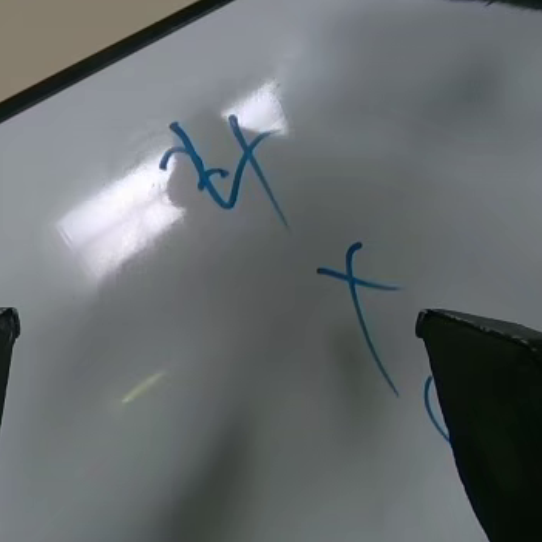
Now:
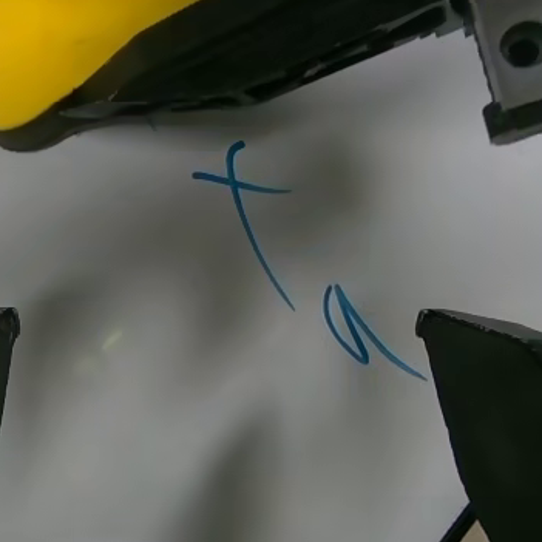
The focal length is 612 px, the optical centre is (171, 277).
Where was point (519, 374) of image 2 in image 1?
on the gripper
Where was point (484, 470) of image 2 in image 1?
on the gripper
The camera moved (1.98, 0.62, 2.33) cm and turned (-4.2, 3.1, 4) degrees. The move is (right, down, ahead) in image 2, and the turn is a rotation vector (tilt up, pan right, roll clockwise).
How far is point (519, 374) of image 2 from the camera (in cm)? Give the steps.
Match in image 1: it moves with the camera, so can't triangulate
Depth ≈ 7.7 cm
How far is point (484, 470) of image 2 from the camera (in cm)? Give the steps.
Match in image 1: it moves with the camera, so can't triangulate
Depth ≈ 8.4 cm
